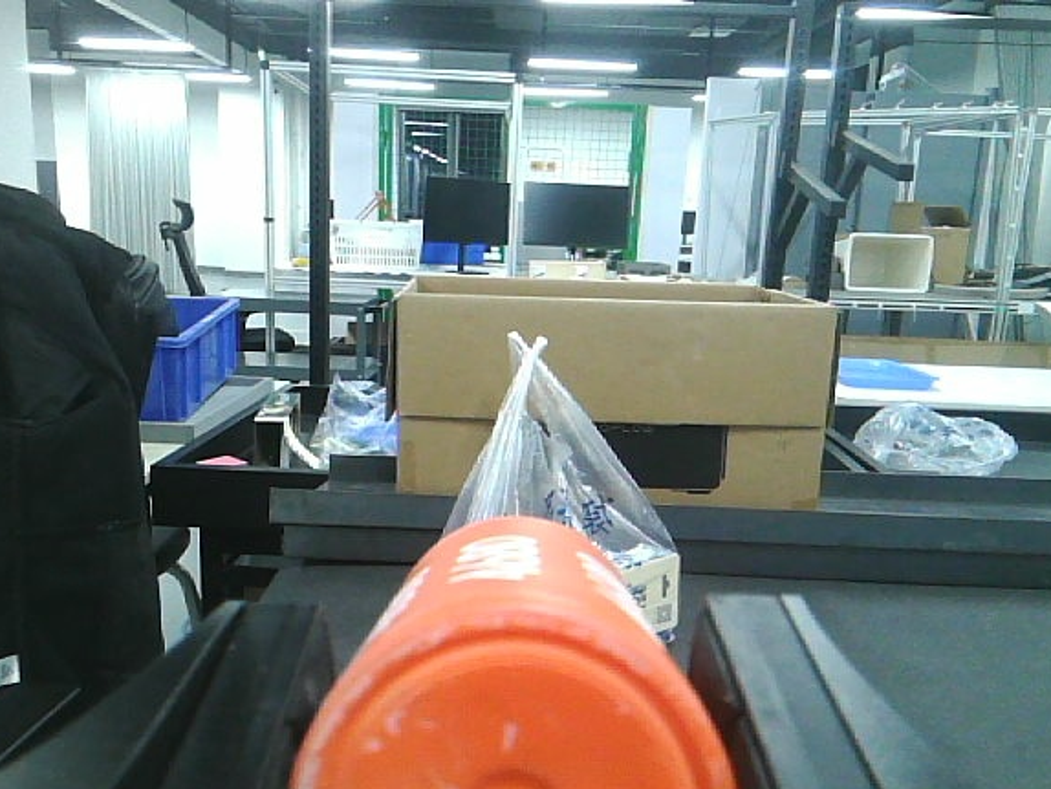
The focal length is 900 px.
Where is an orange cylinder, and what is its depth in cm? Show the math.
Pixel: (515, 733)
Opposite edges: (328, 698), (696, 698)
Apparent size = 696 - 328 = 368 px
Actual size ≈ 3.4 cm
Depth = focal length · actual size / apparent size = 900 · 3.4 / 368 = 8.3 cm
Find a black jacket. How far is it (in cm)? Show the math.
Pixel: (24, 458)
Opposite edges: (54, 205), (54, 698)
Apparent size = 698 - 205 = 493 px
Actual size ≈ 54.8 cm
Depth = focal length · actual size / apparent size = 900 · 54.8 / 493 = 100.0 cm
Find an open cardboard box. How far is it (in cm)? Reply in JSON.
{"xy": [610, 376], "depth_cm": 91.4}
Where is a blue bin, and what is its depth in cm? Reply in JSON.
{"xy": [189, 354], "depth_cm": 144.1}
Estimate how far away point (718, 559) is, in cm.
93.8
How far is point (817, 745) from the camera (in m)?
0.08
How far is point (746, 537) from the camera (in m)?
0.93
